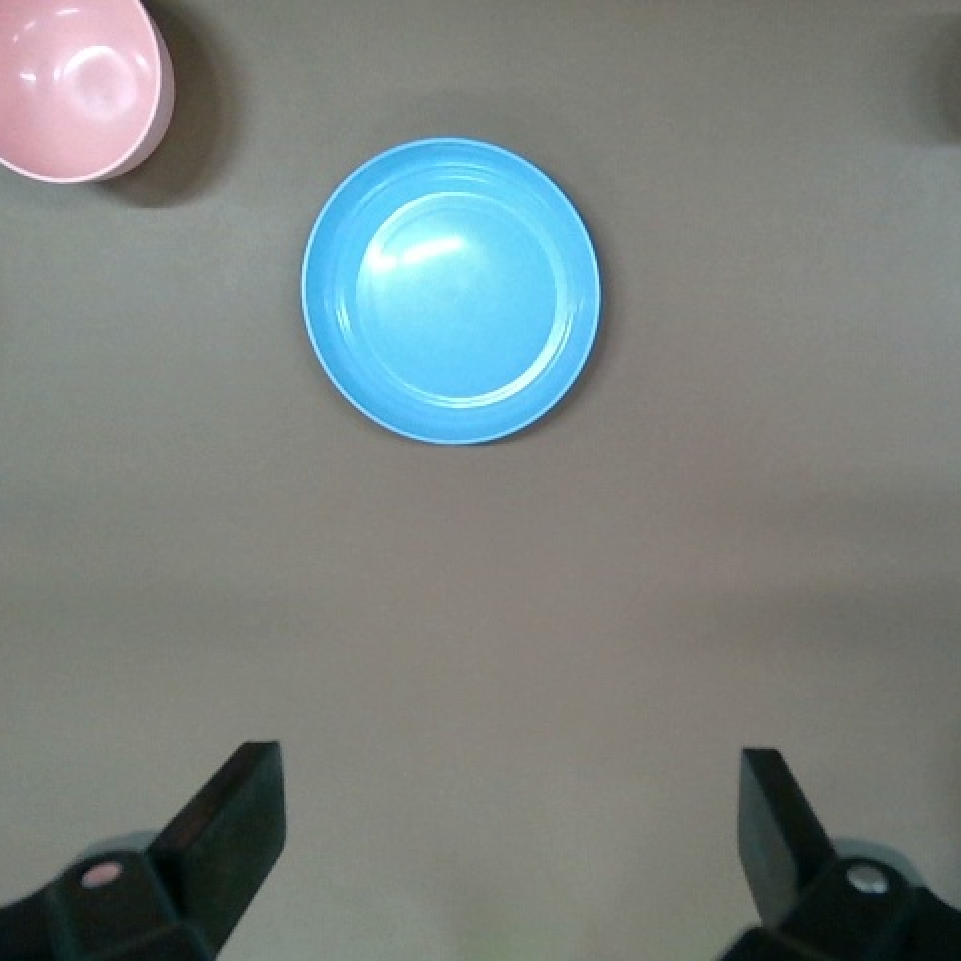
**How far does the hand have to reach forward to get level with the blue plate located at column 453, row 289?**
0.384 m

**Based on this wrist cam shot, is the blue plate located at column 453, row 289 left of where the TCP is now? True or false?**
true

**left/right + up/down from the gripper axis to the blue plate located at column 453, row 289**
0.065 m left, 0.149 m up

